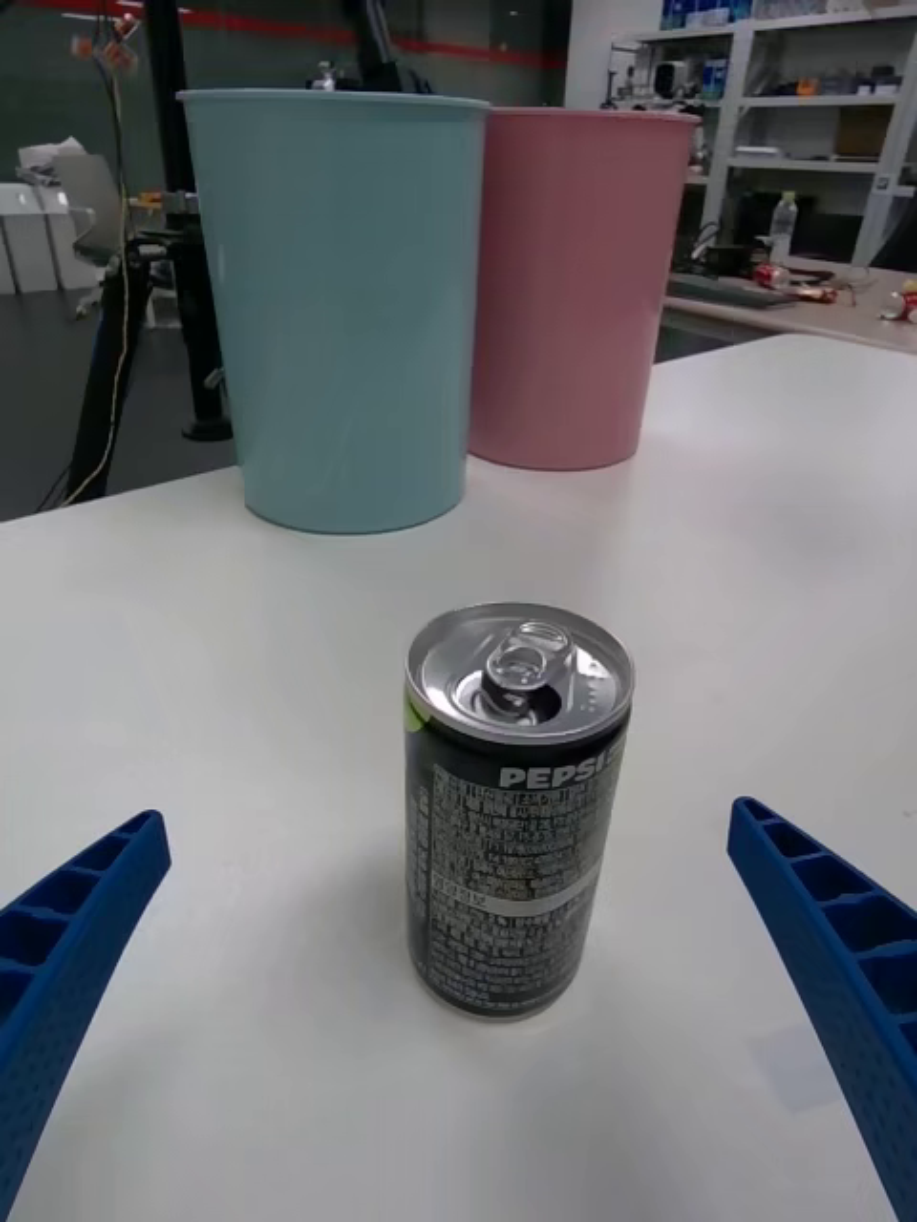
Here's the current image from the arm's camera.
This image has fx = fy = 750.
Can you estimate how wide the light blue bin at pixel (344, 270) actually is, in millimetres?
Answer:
The light blue bin at pixel (344, 270) is roughly 144mm across.
